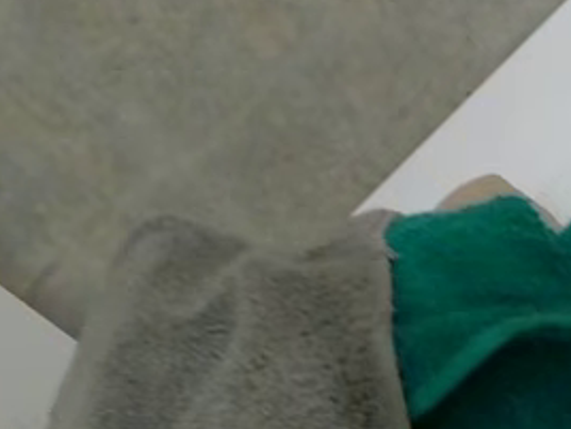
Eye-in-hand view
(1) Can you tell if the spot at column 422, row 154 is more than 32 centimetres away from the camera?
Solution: Yes
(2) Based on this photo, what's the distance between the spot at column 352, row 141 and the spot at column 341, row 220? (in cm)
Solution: Roughly 6.3 centimetres
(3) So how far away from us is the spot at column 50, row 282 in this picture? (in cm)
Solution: Roughly 64.1 centimetres
